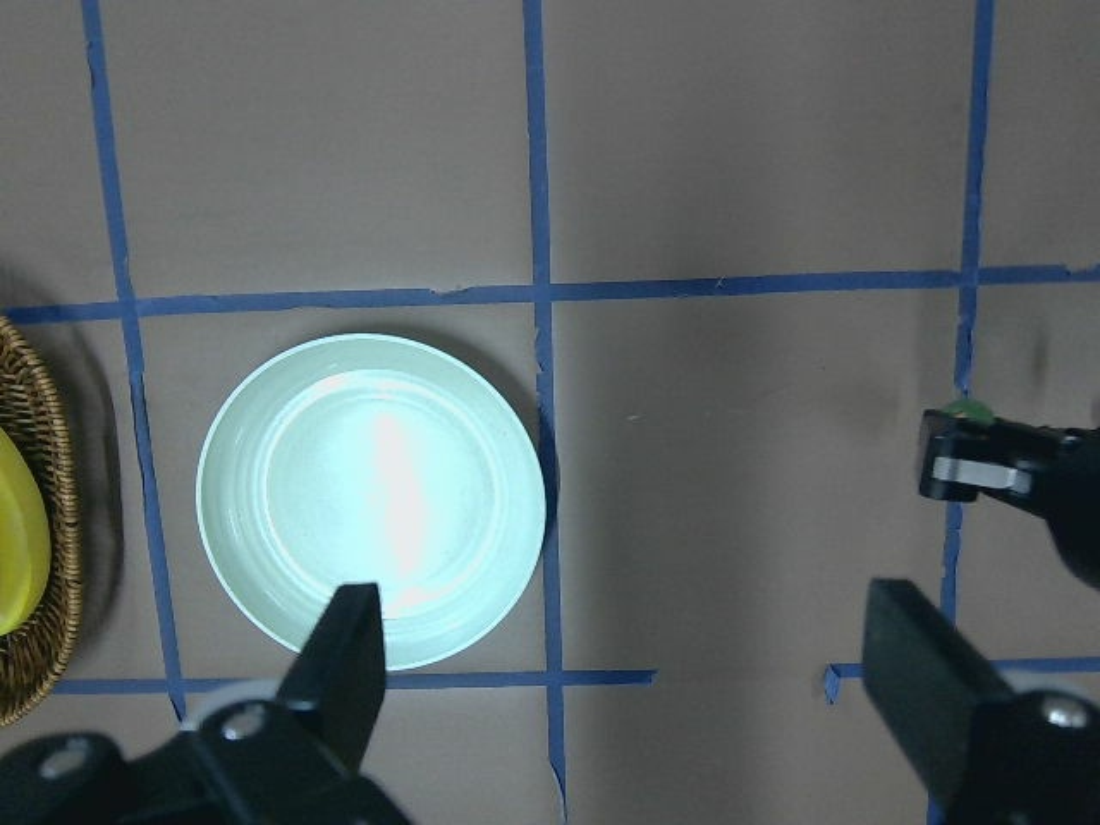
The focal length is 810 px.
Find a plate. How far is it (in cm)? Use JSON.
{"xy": [365, 459], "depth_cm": 46.6}
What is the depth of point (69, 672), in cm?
50.0
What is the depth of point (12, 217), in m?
0.445
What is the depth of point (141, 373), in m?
0.462
